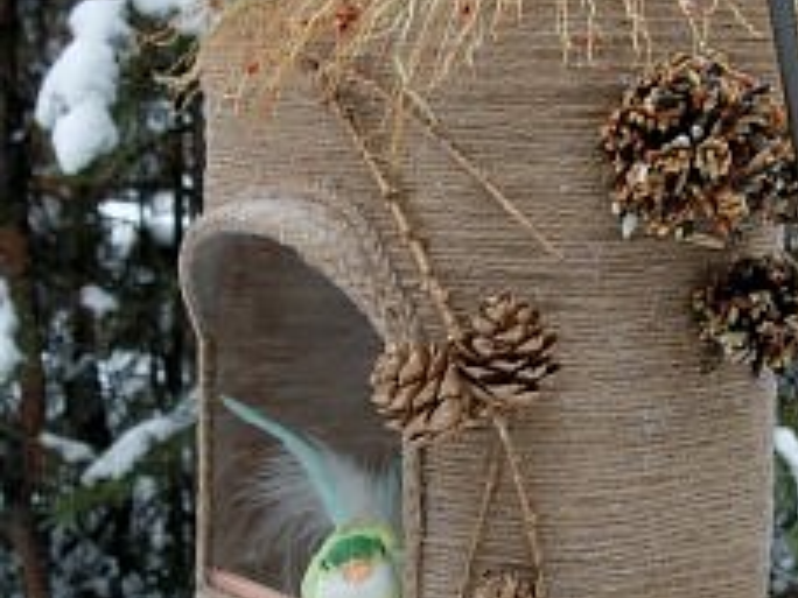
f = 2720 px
Estimate how far the pine cone near (694, 148) lies from the small bird figurine near (355, 536) in the physical scene. Round it. Tell me briefly.
Answer:
Roughly 18 cm.
What's the z-distance of the small bird figurine near (355, 536) from the camera? Round it. Answer in a sentence.
Answer:
Its depth is about 83 cm.
Camera-wise, pixel (302, 400) or pixel (677, 396), which is closer? Answer in a sentence.
Answer:
I'd say pixel (677, 396).
What distance separates the pine cone near (694, 148) from the camera? Round it. Tell me briefly.
Answer:
Close to 74 cm.
What is the distance between the camera and pixel (677, 550)? Round it. Answer in a sentence.
Answer:
I'd say 80 cm.
How far does pixel (677, 550) sit from pixel (302, 400)? Round it. Tell me briefly.
Answer:
Estimated: 24 cm.
What's the camera's distance to pixel (316, 22)? Round it. Answer in a sentence.
Answer:
The camera is 77 cm from pixel (316, 22).
